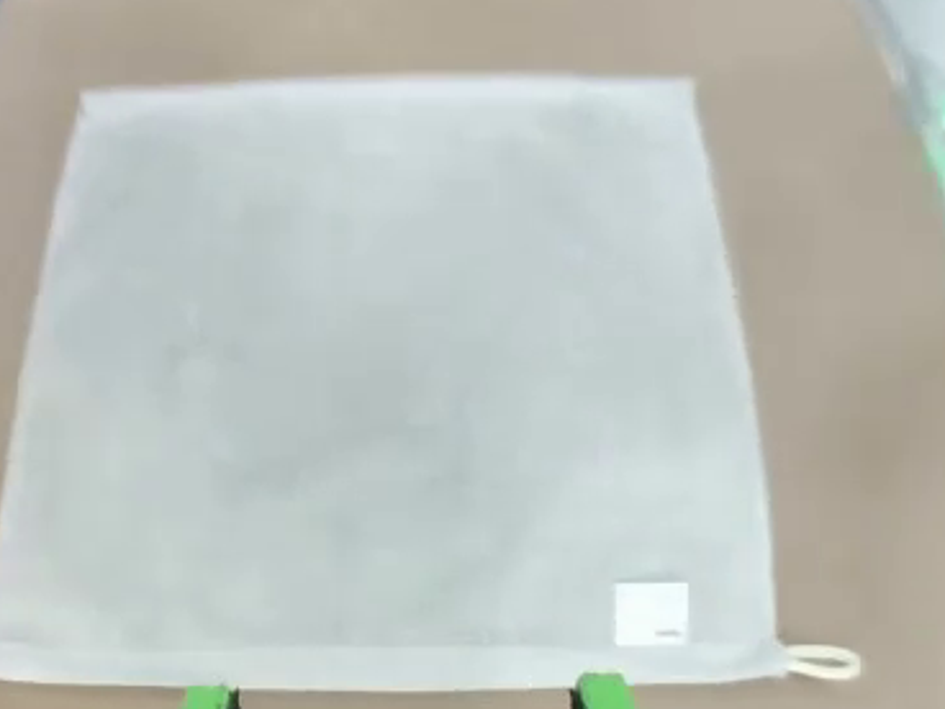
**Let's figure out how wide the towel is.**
around 35.9 cm

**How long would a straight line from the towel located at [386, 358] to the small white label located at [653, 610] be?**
around 16.8 cm

